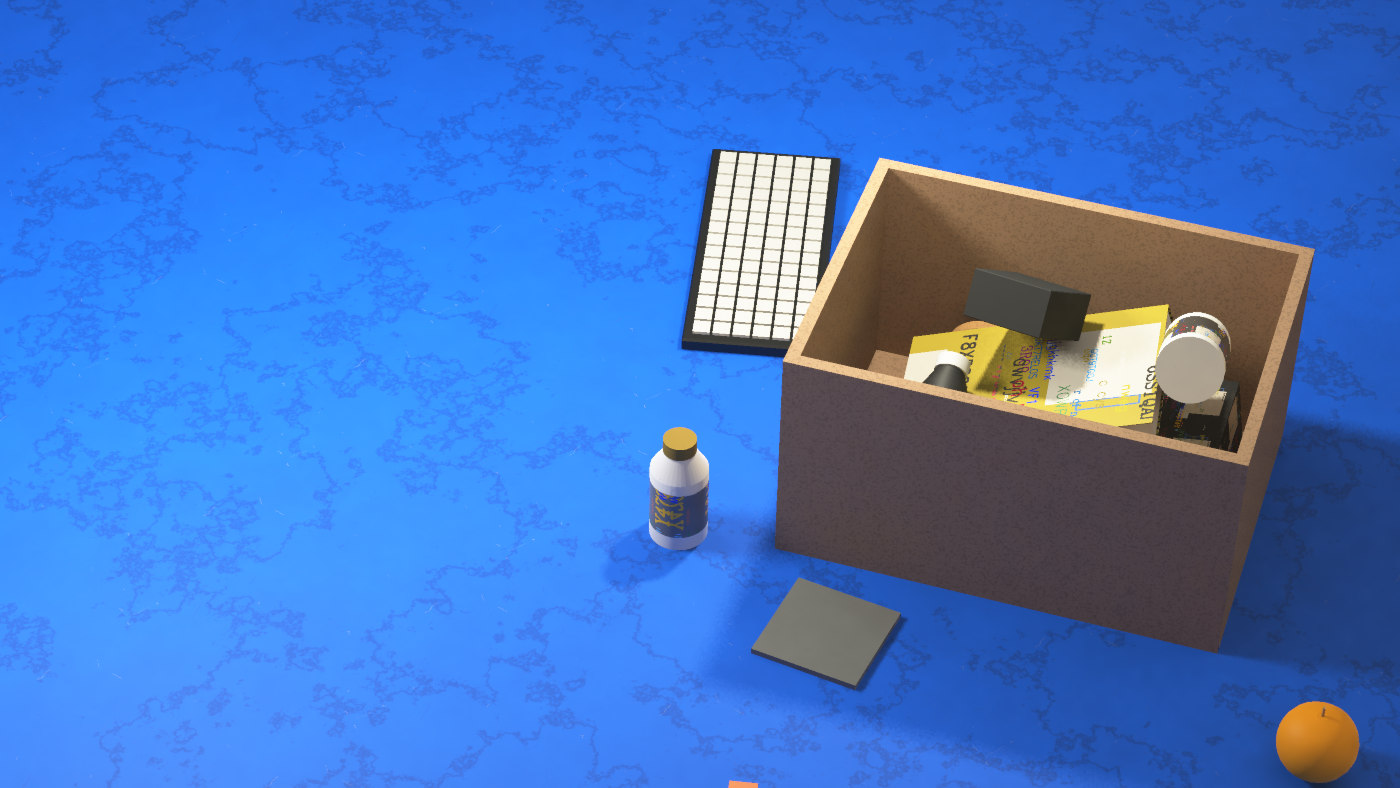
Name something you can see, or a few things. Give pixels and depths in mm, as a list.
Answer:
- box (1027,304): 2982 mm
- keyboard (759,250): 3342 mm

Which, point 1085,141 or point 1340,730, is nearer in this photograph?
point 1340,730

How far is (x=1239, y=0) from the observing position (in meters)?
3.705

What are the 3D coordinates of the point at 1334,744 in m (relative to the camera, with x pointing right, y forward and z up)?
(0.520, 2.813, -0.287)

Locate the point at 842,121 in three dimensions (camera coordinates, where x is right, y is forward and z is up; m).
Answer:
(0.146, 3.530, 0.280)

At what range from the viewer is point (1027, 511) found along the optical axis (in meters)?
2.929

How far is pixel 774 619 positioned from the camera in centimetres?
297.8

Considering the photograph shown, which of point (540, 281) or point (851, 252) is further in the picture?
point (540, 281)

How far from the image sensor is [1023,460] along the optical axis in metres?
2.893

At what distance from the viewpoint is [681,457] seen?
9.813 ft

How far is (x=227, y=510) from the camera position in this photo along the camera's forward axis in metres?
3.078

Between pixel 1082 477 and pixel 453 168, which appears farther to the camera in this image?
pixel 453 168

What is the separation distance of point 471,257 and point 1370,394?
2.864 feet

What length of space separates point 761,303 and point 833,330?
0.853 feet

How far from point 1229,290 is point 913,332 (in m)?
0.314

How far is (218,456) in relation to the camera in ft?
10.275

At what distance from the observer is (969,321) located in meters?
3.197

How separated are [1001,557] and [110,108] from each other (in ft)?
3.661
